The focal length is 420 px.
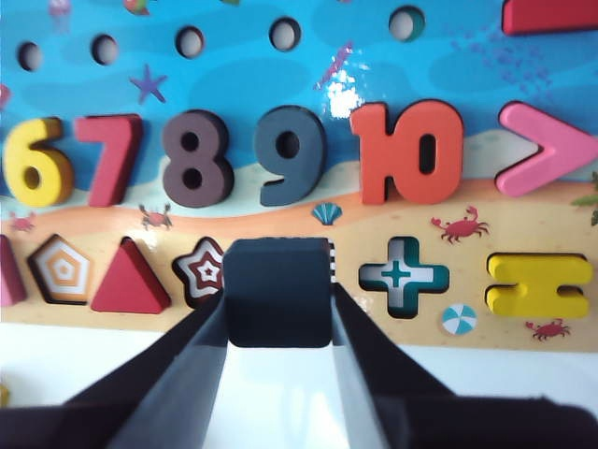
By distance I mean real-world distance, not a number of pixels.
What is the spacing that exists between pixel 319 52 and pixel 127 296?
14.0 centimetres

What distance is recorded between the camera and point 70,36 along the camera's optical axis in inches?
7.27

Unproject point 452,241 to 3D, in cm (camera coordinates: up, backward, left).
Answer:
(-0.8, -17.4, -6.1)

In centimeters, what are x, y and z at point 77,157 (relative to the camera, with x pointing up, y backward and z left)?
(3.0, -19.8, 10.5)

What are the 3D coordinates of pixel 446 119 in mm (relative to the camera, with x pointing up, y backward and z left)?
(37, -154, -51)

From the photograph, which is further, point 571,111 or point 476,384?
point 476,384

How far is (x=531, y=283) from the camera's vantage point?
6.63 inches

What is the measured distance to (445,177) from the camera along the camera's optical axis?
0.522 feet

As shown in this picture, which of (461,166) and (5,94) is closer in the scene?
(461,166)

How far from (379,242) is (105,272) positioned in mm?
134

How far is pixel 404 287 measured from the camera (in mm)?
185

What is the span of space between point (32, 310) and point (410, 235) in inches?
7.70

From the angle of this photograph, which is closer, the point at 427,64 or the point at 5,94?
the point at 427,64

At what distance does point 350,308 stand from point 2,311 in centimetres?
21.4

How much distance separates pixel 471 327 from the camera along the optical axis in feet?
0.604

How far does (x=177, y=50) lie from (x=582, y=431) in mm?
185

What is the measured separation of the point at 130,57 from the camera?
0.182m

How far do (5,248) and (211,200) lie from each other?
0.116 metres

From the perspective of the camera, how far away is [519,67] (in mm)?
153

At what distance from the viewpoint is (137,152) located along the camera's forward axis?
192 mm

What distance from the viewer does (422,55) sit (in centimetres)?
15.9
